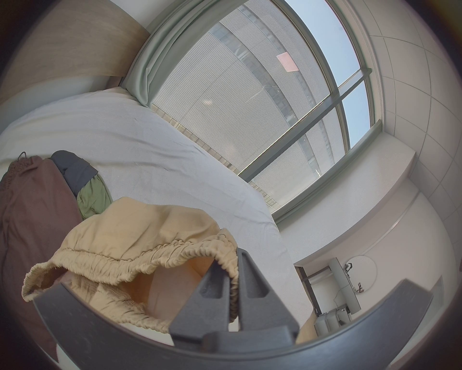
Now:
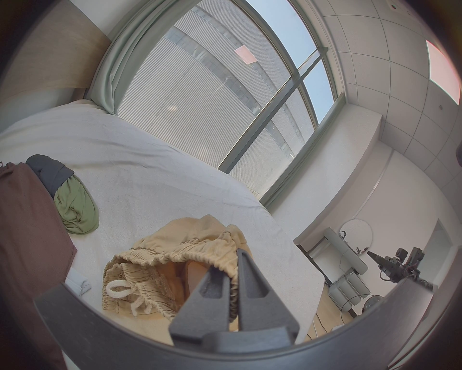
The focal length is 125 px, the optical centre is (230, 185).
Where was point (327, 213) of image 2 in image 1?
[338, 241]
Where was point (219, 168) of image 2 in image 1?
[242, 174]
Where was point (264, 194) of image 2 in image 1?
[280, 207]
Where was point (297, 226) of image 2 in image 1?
[305, 247]
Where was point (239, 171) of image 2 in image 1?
[262, 178]
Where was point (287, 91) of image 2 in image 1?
[324, 109]
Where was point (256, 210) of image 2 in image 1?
[266, 226]
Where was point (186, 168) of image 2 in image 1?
[207, 172]
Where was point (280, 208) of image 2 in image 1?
[292, 225]
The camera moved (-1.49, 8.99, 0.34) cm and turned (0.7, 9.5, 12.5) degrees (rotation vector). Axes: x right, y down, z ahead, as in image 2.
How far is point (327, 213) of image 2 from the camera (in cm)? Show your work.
In image 1: (338, 241)
Lens distortion: too large to triangulate
Estimated depth ~ 186.0 cm
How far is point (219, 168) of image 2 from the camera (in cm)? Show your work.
In image 1: (242, 174)
Lens distortion: small
Corrected for the turn = (242, 174) rotated by (-0.7, -9.5, -12.5) degrees = (219, 175)
Disparity in y = 175 - 168 = 7 px, too small to triangulate
Estimated depth ~ 159.4 cm
